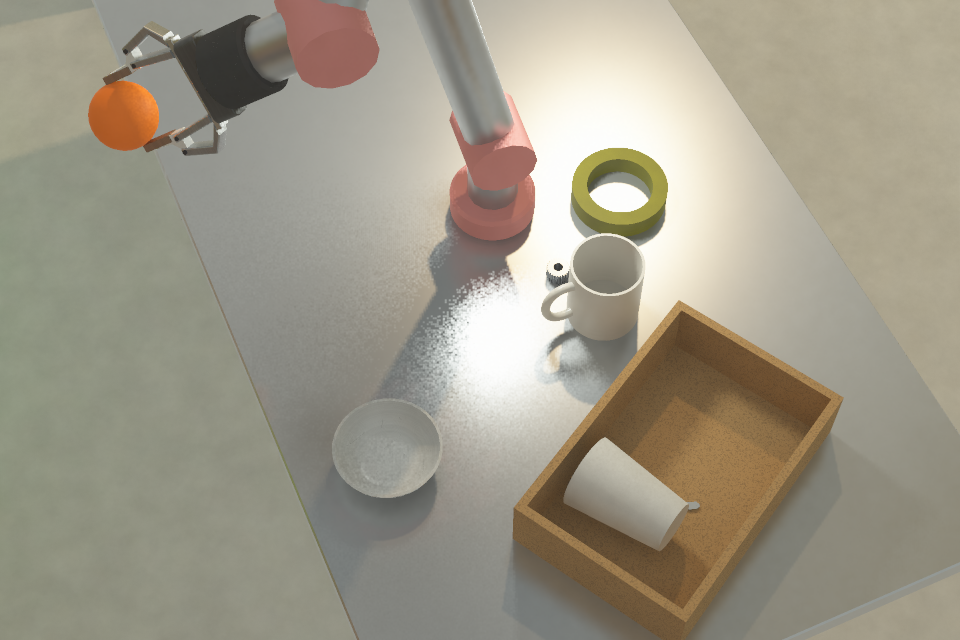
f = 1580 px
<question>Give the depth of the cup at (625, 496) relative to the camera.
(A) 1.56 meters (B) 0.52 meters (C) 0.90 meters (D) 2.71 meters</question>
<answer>A</answer>
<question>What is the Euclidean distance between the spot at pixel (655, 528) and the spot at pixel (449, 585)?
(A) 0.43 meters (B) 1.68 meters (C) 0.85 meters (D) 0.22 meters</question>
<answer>D</answer>
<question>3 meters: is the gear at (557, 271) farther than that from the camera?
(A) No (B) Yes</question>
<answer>A</answer>
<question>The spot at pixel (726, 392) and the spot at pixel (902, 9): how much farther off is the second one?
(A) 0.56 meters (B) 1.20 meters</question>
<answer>B</answer>
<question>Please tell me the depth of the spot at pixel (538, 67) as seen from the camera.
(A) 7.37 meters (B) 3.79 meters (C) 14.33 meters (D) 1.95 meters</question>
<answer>D</answer>
